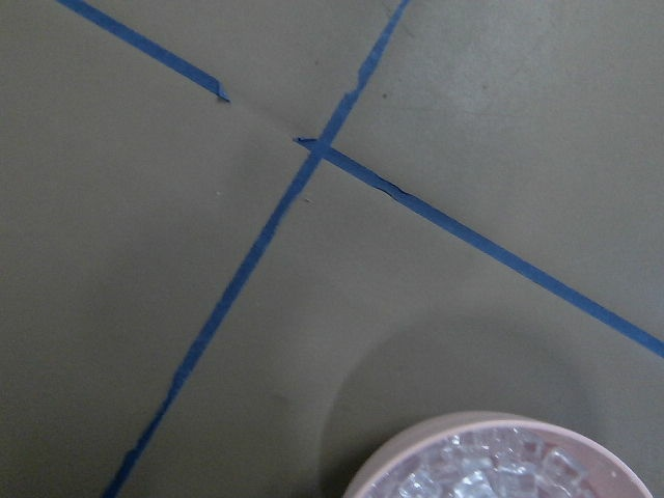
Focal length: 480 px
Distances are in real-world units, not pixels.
The direct distance between the spot at [138, 323] and the spot at [93, 282] works out to 4.3cm.
The direct distance between the spot at [453, 169] and the spot at [142, 125] works out to 22.8cm.
The direct distance between the spot at [27, 282] and the spot at [355, 48] works out to 28.9cm.
The photo places the spot at [355, 48] at a depth of 35.2cm.
The range from the camera to the spot at [138, 323] is 34.3cm.
The estimated depth of the spot at [399, 241] from the camera is 35.4cm.
The depth at the spot at [453, 169] is 35.6cm.
The spot at [142, 125] has a depth from the camera of 34.3cm.
